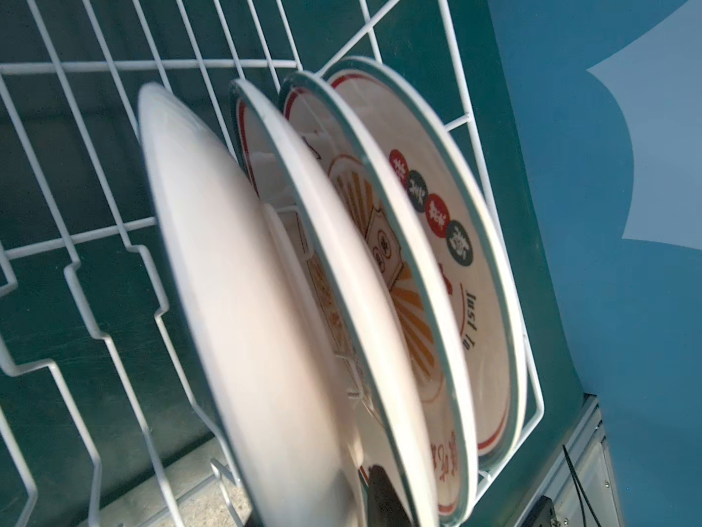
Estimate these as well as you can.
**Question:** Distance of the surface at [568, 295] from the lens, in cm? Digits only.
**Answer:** 56.5

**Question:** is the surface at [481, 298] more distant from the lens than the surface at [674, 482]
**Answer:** no

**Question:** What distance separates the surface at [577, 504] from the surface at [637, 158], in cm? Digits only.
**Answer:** 47.0

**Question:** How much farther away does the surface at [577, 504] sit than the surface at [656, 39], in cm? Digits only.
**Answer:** 7.6

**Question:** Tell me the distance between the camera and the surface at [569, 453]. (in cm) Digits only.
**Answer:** 50.7

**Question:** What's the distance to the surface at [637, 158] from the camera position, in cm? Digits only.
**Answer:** 47.0

